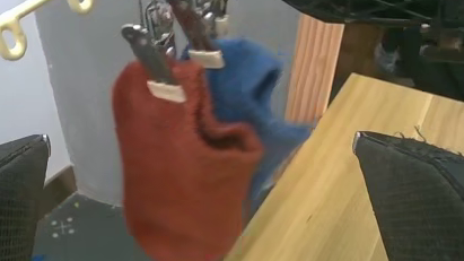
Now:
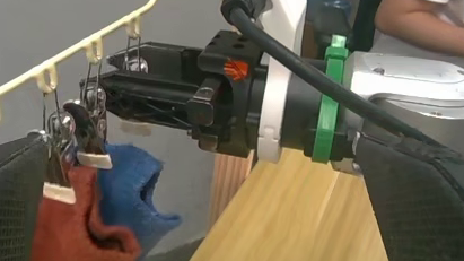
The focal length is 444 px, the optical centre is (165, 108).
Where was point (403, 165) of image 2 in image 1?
on the gripper
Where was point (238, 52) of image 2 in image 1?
moved
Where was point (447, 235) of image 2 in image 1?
on the gripper
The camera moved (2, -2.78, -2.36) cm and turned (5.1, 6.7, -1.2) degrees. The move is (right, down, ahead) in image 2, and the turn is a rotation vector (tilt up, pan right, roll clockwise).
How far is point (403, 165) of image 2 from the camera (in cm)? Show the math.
Match in image 1: it moves with the camera, so can't triangulate
Depth: about 8.5 cm
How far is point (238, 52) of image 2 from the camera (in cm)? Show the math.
Match in image 1: it moved, so can't triangulate
Depth: about 21.9 cm
